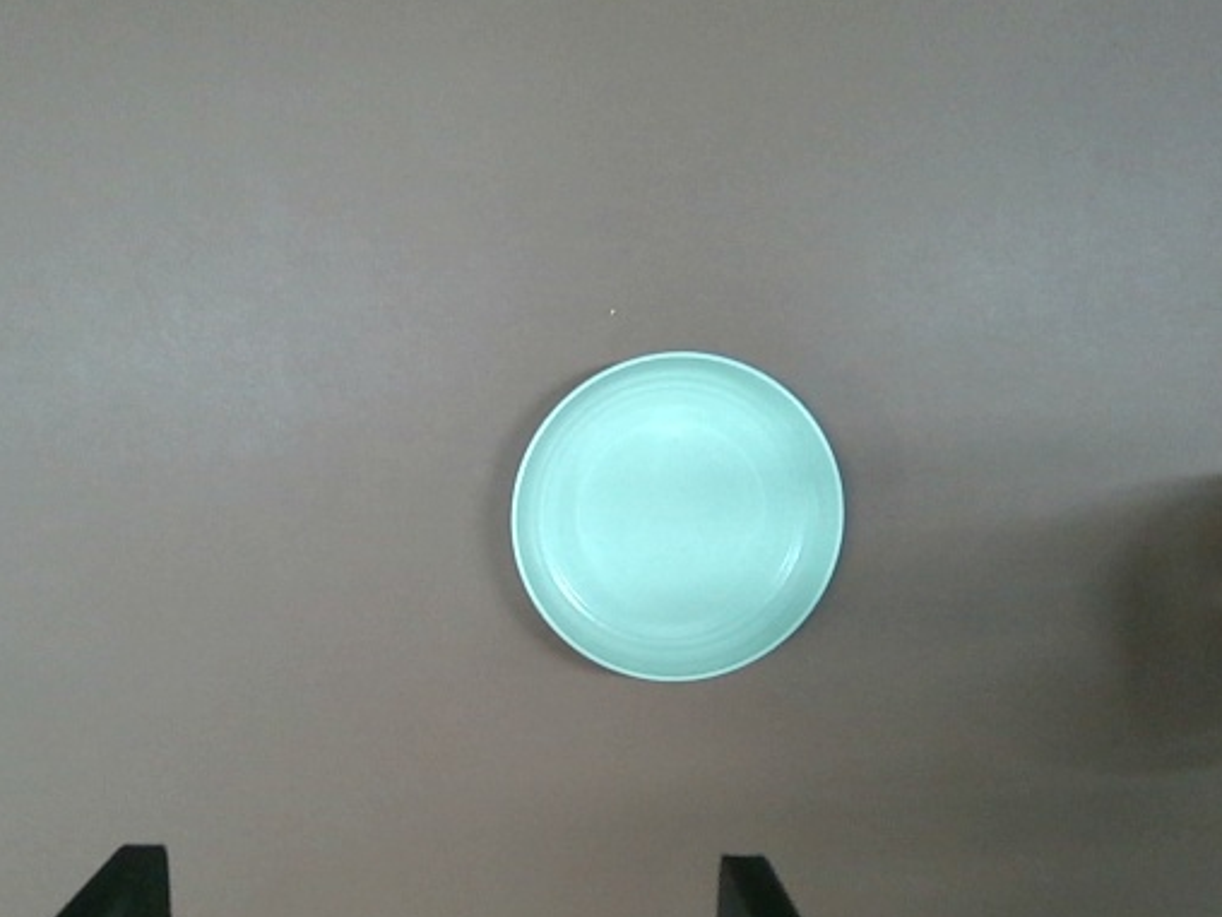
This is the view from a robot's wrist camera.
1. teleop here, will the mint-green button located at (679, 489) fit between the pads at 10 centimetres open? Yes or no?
No.
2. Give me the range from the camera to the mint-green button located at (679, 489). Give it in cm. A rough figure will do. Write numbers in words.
Fifty-three centimetres.
